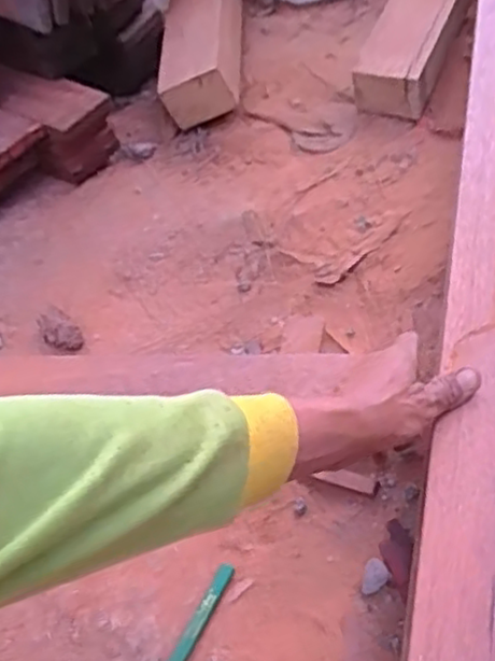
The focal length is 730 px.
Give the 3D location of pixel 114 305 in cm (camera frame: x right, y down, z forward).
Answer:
(-11.3, -1.4, 69.9)

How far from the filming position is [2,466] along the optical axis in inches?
11.08

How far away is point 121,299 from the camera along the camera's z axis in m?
0.703

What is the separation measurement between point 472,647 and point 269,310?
36.3 centimetres

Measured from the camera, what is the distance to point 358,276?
0.671 m

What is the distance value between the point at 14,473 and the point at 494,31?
2.088 ft

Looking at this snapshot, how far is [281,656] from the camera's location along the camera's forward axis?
469mm

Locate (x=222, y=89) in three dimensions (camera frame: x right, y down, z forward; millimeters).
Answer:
(-17, -229, 825)

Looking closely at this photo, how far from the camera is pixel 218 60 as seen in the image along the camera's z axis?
0.814 meters

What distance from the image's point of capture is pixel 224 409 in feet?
1.175

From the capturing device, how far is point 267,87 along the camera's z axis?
86.7 centimetres

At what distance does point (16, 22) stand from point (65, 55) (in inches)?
1.98

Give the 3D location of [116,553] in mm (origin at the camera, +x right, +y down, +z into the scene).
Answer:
(-56, 97, 315)

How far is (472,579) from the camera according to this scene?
0.411 metres

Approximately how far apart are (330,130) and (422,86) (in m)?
0.100

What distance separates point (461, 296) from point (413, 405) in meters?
0.128

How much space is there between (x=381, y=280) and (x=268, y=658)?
347 millimetres

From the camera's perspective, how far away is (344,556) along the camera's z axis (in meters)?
0.516
